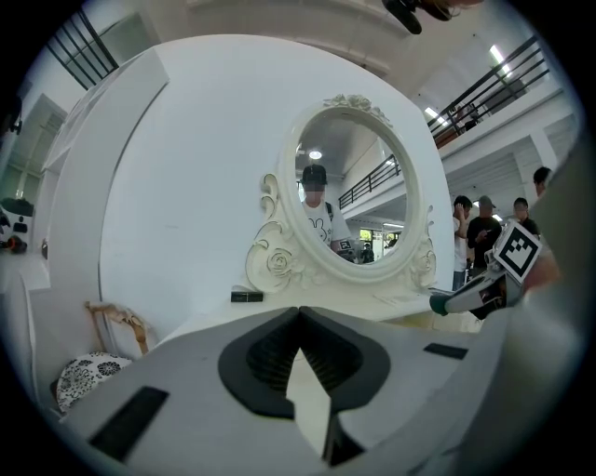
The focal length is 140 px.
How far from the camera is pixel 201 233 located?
0.346m

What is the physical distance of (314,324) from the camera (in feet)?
0.272

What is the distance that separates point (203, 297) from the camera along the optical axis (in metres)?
0.337

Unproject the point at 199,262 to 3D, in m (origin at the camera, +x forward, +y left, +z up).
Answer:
(0.341, 0.265, -0.075)

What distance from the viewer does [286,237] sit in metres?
0.347

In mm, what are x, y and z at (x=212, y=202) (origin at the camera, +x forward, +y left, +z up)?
(352, 230, 92)

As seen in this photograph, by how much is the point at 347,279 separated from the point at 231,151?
50.0cm

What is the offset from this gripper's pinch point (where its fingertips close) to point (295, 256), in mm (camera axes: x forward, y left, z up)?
(237, 9, 2)

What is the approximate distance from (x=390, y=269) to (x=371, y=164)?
384mm

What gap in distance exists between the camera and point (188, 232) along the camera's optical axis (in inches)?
13.65

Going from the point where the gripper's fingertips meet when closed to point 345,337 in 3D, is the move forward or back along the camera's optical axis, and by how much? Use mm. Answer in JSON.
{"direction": "back", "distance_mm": 50}

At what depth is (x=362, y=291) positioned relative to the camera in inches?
14.19

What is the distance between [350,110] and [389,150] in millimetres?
227

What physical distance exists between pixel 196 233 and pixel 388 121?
80.6 centimetres

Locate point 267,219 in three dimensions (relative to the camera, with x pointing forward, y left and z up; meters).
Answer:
(0.346, 0.071, 0.039)

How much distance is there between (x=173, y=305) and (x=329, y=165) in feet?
2.222

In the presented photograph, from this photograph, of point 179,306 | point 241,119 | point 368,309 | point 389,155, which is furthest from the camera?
point 389,155

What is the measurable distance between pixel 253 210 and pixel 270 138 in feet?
0.763

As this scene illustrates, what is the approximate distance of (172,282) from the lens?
0.332m

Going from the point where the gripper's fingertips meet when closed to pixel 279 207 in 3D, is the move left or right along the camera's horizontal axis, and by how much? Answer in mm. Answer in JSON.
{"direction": "left", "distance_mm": 49}

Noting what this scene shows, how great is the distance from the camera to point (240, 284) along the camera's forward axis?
0.323 m

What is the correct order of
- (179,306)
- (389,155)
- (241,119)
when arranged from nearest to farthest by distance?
(179,306)
(241,119)
(389,155)

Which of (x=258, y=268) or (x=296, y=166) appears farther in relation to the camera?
(x=296, y=166)

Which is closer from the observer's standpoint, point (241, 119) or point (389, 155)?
point (241, 119)

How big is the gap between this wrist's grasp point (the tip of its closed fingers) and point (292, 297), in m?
0.253

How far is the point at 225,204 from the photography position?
1.151ft
